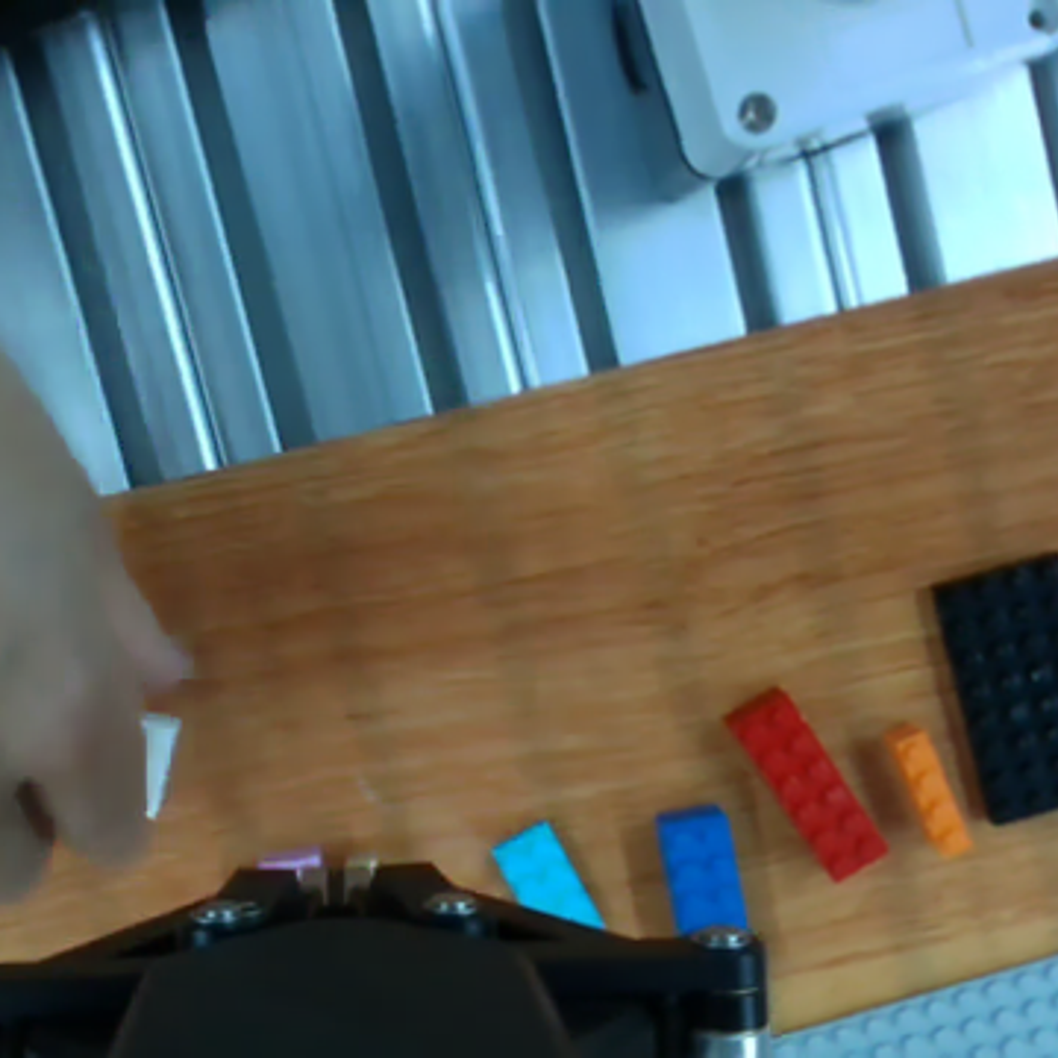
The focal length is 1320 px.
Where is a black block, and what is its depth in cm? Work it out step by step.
Pixel: (1024, 686)
Edge pixels: (995, 571), (1054, 811)
Apparent size = sqrt((1054 - 995)^2 + (811 - 571)^2) = 247 px
Physical size: about 6.3 cm
Distance from the camera = focal length * physical size / apparent size = 1320 * 6.3 / 247 = 33.7 cm
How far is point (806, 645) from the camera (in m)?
0.34
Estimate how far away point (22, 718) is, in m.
0.23
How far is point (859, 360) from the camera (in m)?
0.33
